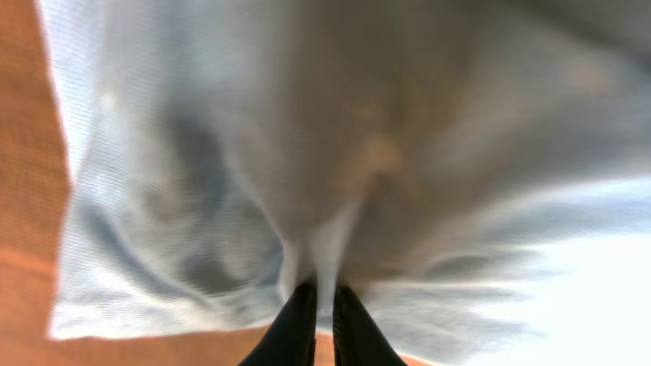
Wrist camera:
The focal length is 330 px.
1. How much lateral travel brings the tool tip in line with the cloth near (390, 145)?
Approximately 0.6 inches right.
